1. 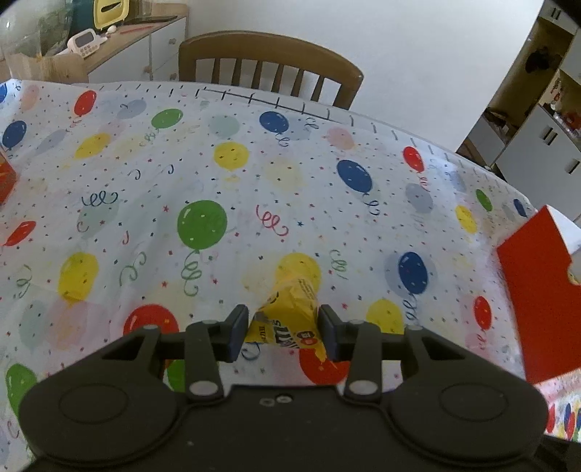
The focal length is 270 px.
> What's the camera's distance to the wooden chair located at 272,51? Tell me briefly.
About 523 millimetres from the camera.
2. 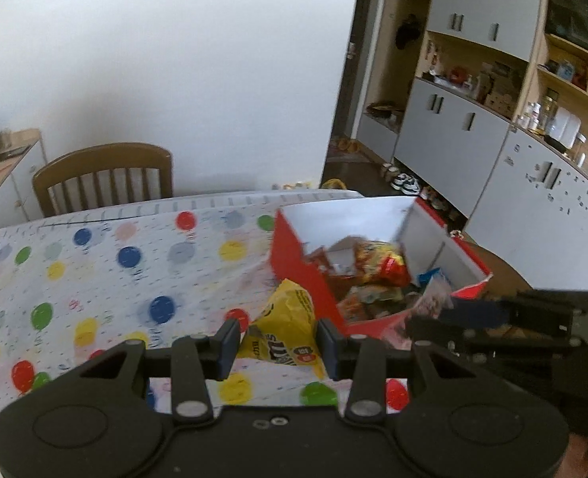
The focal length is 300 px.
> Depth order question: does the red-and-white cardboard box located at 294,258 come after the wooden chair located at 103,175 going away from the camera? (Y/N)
N
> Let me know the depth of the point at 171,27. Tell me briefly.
About 787 millimetres from the camera.
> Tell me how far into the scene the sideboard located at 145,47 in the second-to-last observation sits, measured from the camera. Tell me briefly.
Roughly 486 millimetres from the viewpoint.
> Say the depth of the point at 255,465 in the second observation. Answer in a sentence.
It's roughly 42 millimetres from the lens.
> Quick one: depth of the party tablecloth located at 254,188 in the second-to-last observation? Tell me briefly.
255 millimetres from the camera.
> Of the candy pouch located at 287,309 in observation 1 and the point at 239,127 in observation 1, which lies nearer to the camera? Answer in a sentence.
The candy pouch located at 287,309 in observation 1 is the nearer one.
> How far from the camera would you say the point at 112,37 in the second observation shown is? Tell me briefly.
Estimated at 713 millimetres.
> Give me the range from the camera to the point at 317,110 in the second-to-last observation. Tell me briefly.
Looks like 359 millimetres.
